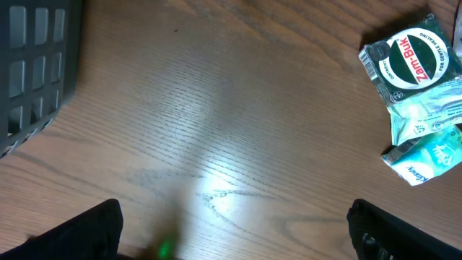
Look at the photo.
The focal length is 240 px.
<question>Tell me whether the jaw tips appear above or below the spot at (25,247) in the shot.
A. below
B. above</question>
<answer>B</answer>
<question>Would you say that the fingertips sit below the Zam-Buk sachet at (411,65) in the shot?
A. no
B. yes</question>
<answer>B</answer>
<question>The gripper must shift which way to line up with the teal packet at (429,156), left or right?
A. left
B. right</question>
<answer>B</answer>
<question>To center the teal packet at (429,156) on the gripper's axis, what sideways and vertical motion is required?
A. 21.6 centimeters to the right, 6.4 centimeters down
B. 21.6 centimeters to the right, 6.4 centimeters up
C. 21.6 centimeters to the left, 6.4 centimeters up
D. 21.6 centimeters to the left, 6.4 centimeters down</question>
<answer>A</answer>
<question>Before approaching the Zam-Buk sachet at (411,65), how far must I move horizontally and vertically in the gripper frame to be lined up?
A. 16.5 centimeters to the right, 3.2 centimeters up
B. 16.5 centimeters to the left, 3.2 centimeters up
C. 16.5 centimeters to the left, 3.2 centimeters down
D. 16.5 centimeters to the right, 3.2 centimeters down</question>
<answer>A</answer>
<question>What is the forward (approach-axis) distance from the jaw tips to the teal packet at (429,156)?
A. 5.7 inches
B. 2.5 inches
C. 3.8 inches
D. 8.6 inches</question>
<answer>A</answer>
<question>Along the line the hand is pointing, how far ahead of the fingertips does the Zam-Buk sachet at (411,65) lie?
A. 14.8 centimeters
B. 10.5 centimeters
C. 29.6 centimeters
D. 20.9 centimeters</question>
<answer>A</answer>
